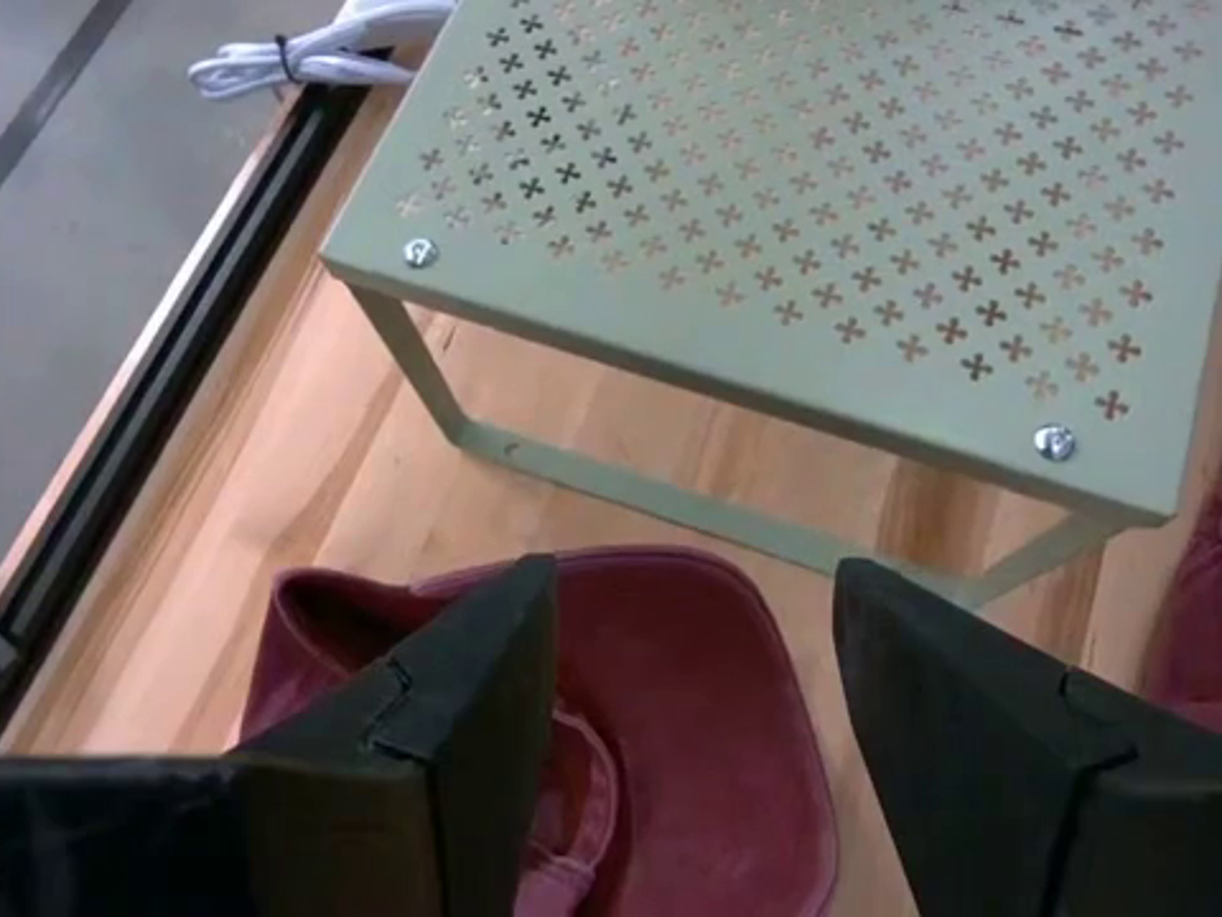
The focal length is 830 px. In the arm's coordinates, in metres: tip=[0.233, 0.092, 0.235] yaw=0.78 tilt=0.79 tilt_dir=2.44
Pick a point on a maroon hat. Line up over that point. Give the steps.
Maroon hat: pixel (681, 829)
Where the gripper would land: (704, 767)
Error right in the picture ≈ -0.010 m
Error up in the picture ≈ -0.021 m
Picture right, in the arm's axes = (cos(yaw), sin(yaw)) = (cos(0.78), sin(0.78)) = (0.711, 0.703)
Picture up, in the arm's axes = (-sin(yaw), cos(yaw)) = (-0.703, 0.711)
Move = error right · picture right + error up · picture up = -0.010 · (0.711, 0.703) + (-0.021) · (-0.703, 0.711) = (0.008, -0.022) m
Target = tip + move = (0.233, 0.092) + (0.008, -0.022) = (0.241, 0.070) m
Length of the move = √(0.008² + (-0.022)²) = 0.023 m
Lined up before the move (within 0.02 m)? 0.023 ≥ 0.02, so no
